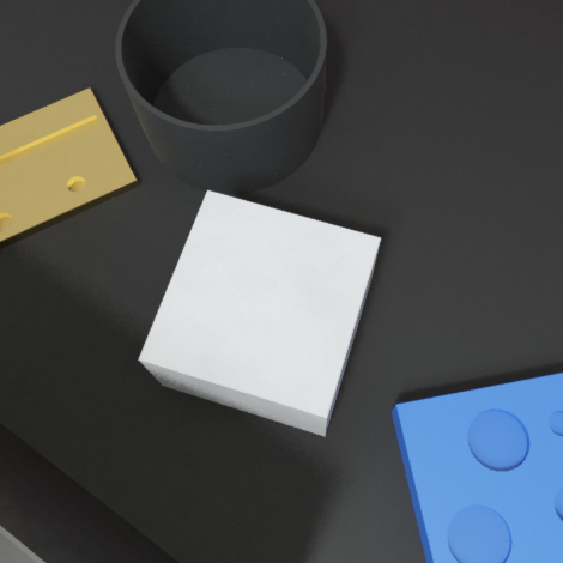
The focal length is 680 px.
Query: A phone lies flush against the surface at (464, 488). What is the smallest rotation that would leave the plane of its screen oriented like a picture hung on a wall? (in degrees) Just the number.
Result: 90
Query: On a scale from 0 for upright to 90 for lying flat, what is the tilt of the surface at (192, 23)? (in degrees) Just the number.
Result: 1
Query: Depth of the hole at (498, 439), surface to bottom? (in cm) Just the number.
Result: 0.7
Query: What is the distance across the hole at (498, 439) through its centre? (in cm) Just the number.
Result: 4.2
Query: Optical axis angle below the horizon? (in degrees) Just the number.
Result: 69
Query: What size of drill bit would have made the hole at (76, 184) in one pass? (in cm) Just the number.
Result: 1.5
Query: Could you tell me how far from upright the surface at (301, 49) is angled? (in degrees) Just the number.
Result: 1
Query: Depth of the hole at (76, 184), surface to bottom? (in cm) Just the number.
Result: 0.7
